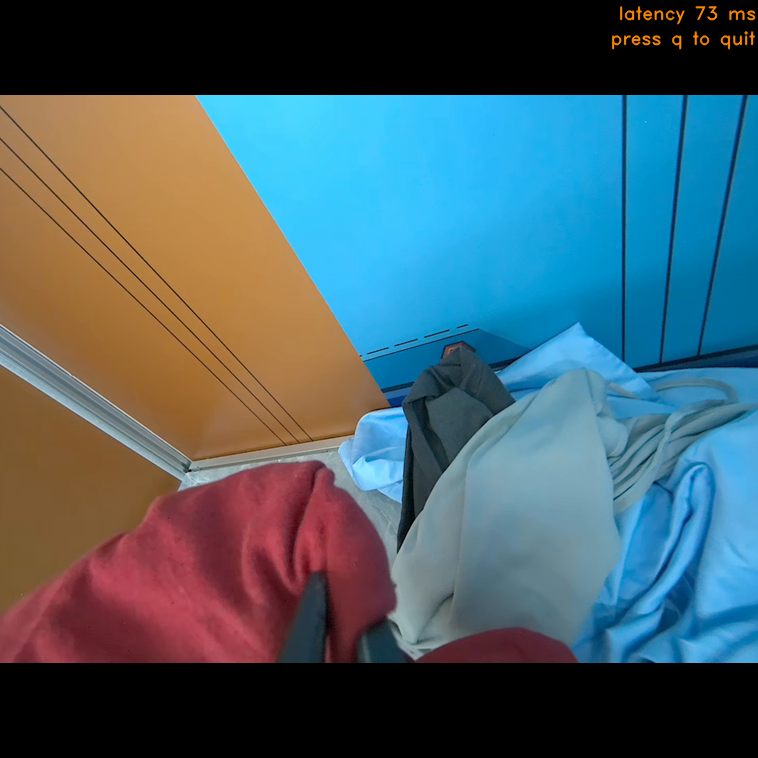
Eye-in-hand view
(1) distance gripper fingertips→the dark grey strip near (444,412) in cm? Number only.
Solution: 31.6
